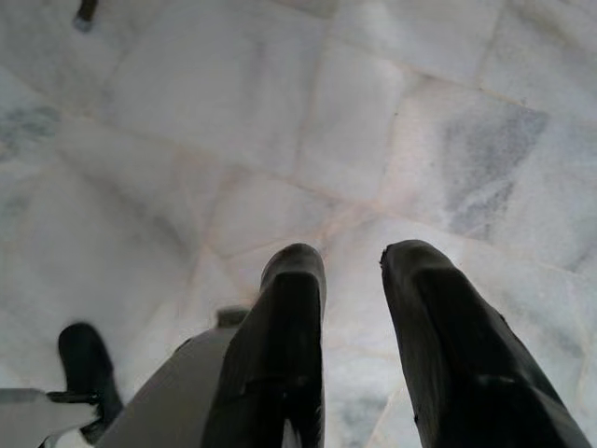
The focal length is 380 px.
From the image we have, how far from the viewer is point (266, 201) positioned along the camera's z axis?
61.4 centimetres

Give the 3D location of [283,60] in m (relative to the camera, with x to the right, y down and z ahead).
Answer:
(-0.026, -0.268, 0.624)

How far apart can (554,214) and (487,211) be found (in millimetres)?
113

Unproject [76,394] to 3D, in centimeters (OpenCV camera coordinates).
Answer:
(-31.5, 24.6, 52.7)

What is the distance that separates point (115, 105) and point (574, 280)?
81.3 centimetres

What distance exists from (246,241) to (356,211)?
0.612 ft

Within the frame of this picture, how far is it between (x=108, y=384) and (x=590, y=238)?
818 millimetres

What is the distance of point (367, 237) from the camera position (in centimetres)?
61.3

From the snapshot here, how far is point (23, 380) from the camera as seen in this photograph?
0.595 meters

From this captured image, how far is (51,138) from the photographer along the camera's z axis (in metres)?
0.613

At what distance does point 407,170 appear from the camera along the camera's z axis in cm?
62.1

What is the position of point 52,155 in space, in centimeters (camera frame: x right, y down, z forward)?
(-40.5, -10.7, 61.2)

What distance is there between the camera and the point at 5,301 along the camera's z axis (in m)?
0.599

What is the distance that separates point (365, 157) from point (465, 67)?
230 millimetres

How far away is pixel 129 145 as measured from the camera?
24.21 inches

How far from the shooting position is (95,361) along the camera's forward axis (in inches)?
23.06

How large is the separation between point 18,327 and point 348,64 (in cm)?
68.8

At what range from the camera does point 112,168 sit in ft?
2.013
